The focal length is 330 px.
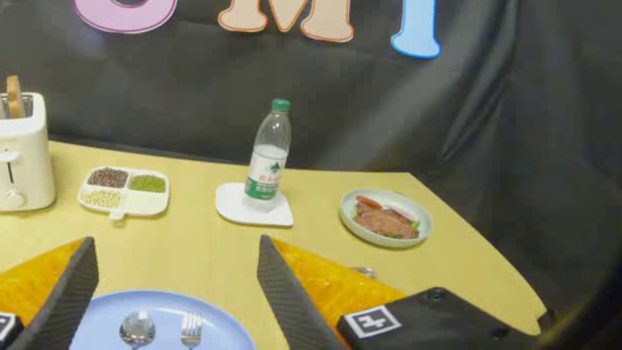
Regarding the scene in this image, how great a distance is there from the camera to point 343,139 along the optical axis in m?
0.893

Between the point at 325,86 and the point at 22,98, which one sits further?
the point at 325,86

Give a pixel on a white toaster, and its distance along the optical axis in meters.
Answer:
[11,166], 0.303 meters

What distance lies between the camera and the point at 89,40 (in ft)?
1.845

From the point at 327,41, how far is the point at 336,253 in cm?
55.9

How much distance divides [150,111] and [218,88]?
178mm

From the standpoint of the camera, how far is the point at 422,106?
91.7 centimetres

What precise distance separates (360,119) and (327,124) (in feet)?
0.319

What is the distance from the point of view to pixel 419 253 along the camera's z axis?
0.581 meters

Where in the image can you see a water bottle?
(269, 150)

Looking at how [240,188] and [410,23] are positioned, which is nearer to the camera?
[240,188]

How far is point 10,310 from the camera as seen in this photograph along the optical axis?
0.061m

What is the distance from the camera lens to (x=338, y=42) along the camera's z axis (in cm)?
76.7

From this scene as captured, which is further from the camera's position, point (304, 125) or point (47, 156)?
point (304, 125)

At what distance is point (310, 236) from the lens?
56.3 cm

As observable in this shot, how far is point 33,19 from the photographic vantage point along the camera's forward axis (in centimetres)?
47.4

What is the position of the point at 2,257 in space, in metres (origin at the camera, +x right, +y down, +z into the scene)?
(-0.364, 0.151, 0.272)

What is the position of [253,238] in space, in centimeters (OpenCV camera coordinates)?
(-8.5, 11.6, 51.4)

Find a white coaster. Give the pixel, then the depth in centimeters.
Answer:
(241, 210), 57.4 centimeters

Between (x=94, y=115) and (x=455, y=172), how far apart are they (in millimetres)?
1122
